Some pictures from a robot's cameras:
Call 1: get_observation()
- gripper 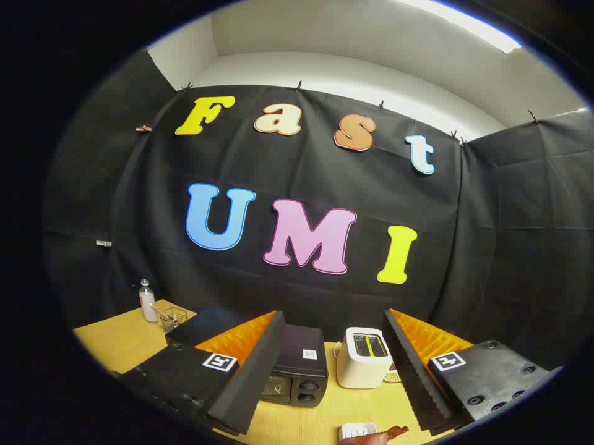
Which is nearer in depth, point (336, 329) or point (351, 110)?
Point (336, 329)
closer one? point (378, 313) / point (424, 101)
Point (378, 313)
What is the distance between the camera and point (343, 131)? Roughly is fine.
92 centimeters
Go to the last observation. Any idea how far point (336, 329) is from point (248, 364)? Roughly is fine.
85 centimeters
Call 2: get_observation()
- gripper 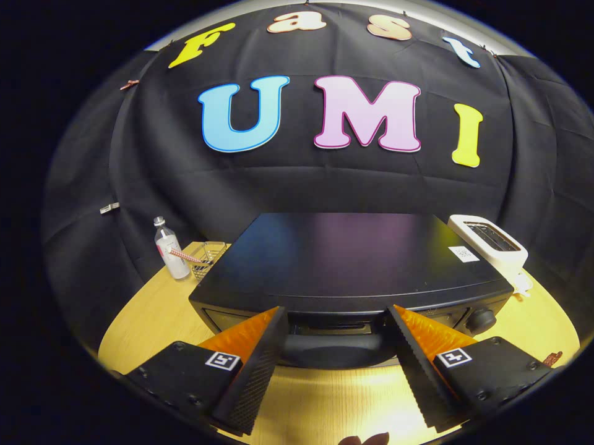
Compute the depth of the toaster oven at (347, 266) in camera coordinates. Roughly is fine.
19 centimeters
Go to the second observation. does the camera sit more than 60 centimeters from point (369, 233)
Nope
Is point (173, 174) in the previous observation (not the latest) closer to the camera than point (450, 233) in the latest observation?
Nope
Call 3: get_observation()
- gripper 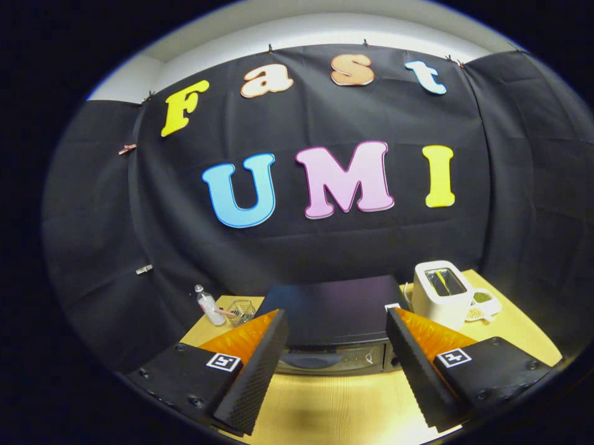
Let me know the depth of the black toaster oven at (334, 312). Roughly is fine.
36 centimeters
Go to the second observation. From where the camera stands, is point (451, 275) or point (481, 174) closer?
Point (451, 275)
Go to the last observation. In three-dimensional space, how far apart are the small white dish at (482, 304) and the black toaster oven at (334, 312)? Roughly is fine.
48 centimeters
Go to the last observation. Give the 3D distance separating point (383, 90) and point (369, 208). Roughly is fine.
65 centimeters
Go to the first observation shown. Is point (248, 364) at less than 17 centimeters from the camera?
Yep
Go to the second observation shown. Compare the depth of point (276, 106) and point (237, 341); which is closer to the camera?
Point (237, 341)
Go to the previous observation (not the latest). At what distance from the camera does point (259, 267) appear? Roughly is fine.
19 centimeters
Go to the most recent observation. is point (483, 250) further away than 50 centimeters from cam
Yep
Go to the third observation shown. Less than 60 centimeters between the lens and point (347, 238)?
Nope
